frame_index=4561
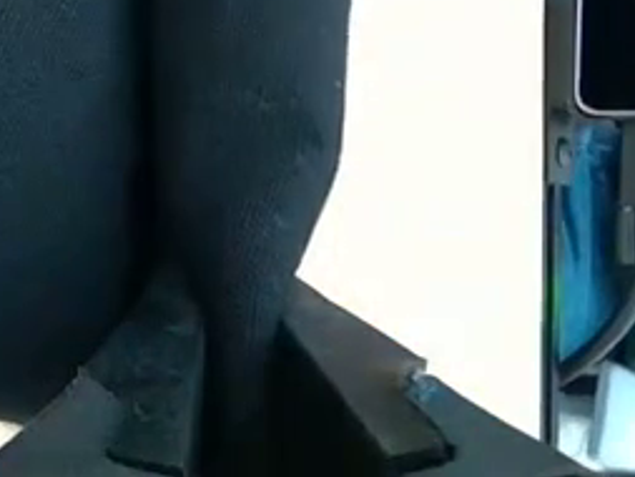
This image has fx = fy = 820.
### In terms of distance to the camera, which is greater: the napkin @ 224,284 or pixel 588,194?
pixel 588,194

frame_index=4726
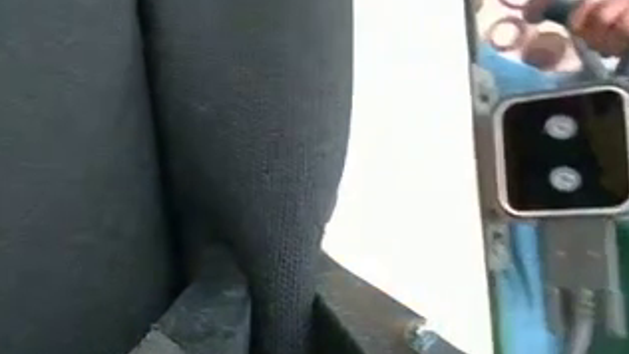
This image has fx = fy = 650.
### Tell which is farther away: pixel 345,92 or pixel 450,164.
pixel 450,164

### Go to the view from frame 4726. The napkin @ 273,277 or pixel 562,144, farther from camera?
pixel 562,144

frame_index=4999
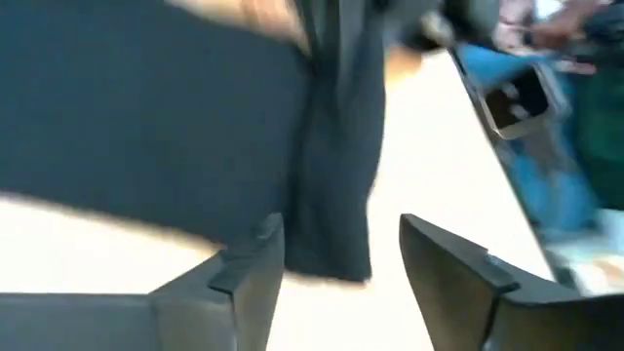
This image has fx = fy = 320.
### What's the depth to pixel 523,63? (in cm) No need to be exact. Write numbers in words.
twenty-four centimetres

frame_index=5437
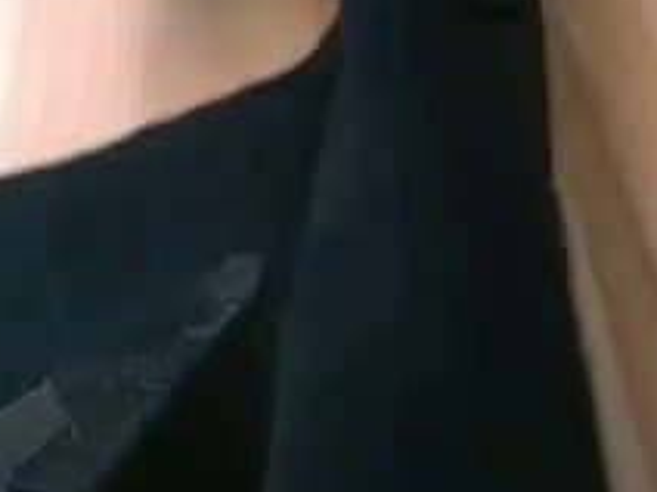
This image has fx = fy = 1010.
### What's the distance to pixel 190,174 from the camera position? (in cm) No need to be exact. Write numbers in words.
twenty-two centimetres

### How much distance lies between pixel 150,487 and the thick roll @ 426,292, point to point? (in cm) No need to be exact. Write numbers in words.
nine centimetres

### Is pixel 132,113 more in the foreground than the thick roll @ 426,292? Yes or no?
no

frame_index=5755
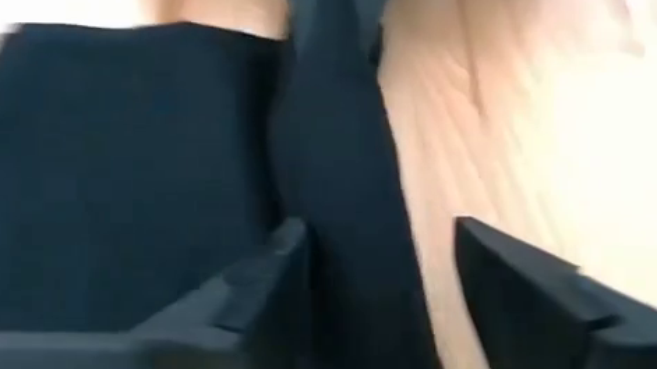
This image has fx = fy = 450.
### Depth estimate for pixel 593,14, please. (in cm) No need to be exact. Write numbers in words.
nineteen centimetres

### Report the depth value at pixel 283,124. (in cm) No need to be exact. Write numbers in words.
fifteen centimetres

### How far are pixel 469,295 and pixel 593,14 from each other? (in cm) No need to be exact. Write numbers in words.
fifteen centimetres

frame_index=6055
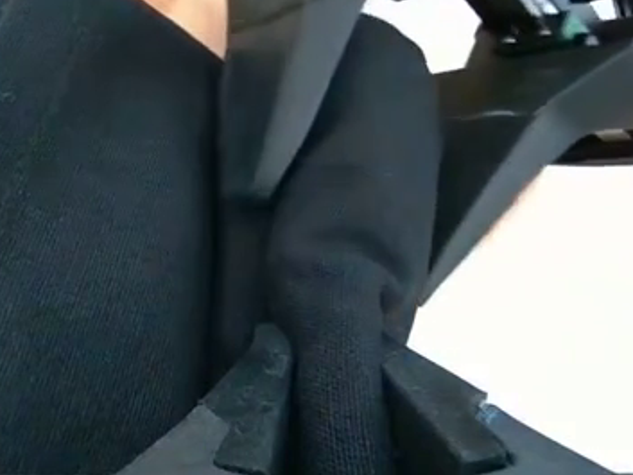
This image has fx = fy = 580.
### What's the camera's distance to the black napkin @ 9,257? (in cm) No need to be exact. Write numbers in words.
nine centimetres

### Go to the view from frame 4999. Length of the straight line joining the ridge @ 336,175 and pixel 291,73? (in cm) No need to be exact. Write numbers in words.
seven centimetres

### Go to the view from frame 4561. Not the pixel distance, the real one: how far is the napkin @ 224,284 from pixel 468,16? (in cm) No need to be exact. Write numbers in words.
fourteen centimetres

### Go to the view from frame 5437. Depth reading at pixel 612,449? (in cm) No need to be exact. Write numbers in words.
fifteen centimetres

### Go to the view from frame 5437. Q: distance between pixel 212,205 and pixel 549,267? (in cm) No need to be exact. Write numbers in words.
eight centimetres

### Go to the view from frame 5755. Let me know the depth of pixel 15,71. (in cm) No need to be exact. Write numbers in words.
seventeen centimetres

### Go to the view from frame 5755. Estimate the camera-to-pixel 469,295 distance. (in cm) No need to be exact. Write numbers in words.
ten centimetres

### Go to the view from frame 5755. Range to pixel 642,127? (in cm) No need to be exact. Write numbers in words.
seventeen centimetres

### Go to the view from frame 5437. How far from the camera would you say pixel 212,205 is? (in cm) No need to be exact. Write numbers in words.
twenty-one centimetres

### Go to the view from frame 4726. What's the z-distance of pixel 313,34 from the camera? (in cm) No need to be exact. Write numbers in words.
ten centimetres

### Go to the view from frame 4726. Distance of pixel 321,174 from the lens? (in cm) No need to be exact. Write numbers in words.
ten centimetres

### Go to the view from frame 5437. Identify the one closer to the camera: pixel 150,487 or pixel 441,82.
pixel 150,487

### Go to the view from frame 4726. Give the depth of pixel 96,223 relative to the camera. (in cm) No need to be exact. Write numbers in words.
ten centimetres

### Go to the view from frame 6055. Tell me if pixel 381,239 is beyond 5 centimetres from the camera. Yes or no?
yes

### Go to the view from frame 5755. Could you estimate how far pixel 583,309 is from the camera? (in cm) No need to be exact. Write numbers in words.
six centimetres

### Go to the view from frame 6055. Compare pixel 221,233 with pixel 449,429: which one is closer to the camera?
pixel 449,429

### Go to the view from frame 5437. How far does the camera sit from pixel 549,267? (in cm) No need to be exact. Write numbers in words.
sixteen centimetres

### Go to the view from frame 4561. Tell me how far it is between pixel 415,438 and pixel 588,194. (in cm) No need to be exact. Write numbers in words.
twenty-two centimetres

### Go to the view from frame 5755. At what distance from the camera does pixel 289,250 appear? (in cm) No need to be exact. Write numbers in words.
nine centimetres

